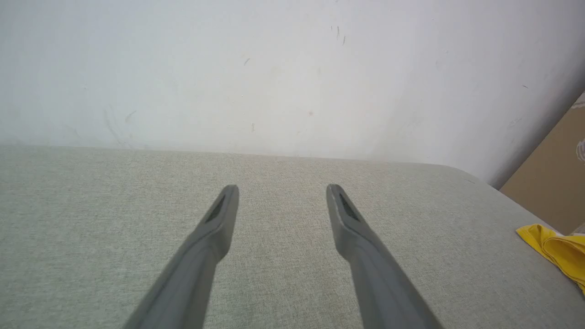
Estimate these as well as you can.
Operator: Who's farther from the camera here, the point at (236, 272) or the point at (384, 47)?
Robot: the point at (384, 47)
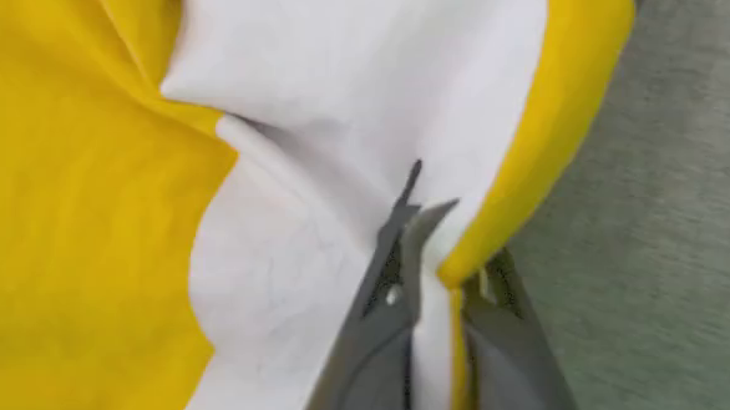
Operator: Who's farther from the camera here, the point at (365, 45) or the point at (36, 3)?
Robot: the point at (36, 3)
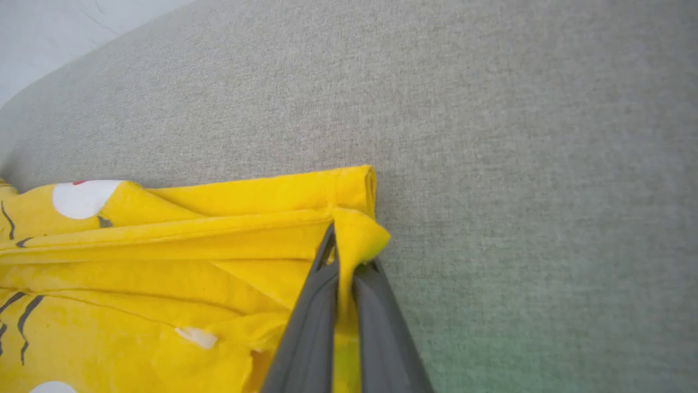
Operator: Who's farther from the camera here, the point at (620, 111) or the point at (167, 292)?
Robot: the point at (167, 292)
